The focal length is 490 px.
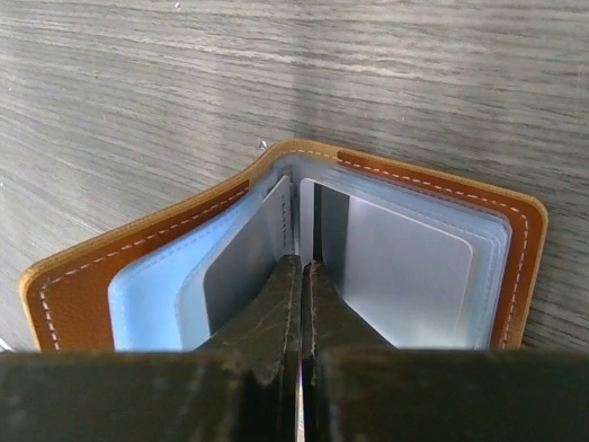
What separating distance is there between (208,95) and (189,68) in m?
0.012

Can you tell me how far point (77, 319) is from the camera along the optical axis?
0.105 metres

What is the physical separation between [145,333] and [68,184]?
7.05 inches

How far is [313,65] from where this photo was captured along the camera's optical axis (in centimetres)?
13.5

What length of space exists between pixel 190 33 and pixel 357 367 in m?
0.152

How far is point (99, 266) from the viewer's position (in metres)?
0.106

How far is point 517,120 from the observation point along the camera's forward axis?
10.6 cm

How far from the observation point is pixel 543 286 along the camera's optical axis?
0.384 ft

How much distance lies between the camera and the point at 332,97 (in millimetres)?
135

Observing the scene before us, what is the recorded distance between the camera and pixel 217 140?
17.4cm

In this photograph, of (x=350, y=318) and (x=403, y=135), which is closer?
(x=350, y=318)

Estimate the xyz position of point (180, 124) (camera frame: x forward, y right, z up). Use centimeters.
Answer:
(18.4, -4.3, 3.6)

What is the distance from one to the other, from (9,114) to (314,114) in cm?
22.3

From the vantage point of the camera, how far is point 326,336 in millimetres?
84

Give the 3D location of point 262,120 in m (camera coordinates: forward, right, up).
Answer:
(0.156, -0.010, 0.032)

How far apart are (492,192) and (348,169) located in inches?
1.53

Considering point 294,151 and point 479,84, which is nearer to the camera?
point 479,84

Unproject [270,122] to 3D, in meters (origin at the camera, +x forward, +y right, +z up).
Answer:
(0.154, -0.007, 0.031)

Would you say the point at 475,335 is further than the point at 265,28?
No

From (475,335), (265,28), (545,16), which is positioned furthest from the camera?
(265,28)

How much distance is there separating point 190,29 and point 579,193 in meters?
0.126

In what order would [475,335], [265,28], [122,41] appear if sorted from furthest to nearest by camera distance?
[122,41] > [265,28] > [475,335]

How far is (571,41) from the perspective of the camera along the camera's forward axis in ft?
0.305
